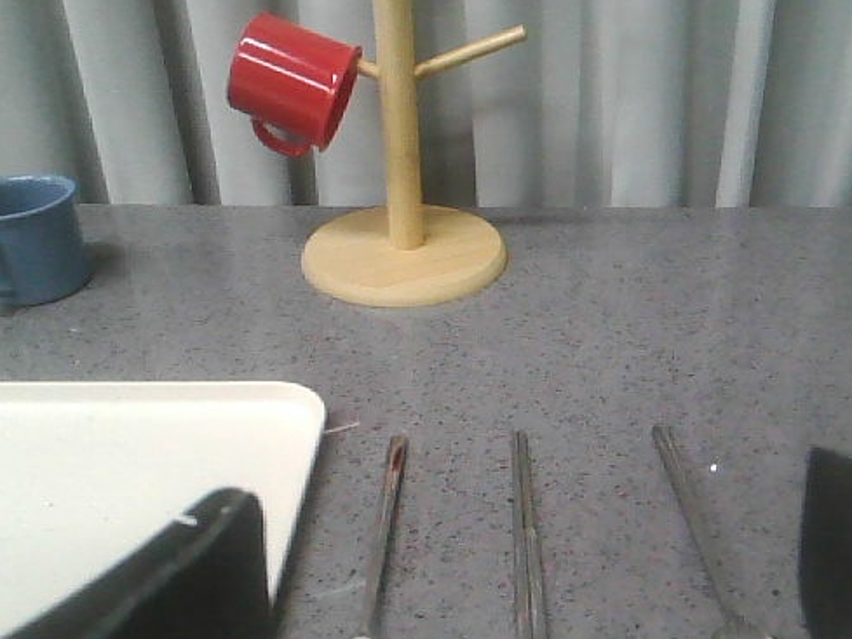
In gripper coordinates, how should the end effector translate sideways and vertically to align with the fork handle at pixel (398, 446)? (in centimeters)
Left 7.1 cm and down 15.4 cm
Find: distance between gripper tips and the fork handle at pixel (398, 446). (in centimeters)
About 34.2 cm
